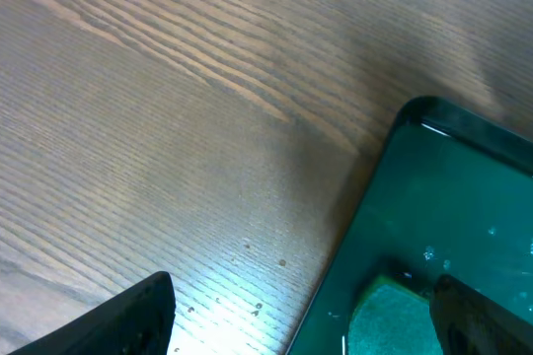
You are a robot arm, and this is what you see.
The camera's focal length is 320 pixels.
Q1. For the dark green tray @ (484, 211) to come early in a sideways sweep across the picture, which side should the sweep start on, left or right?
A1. right

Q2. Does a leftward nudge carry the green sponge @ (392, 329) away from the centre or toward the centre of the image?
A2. toward the centre

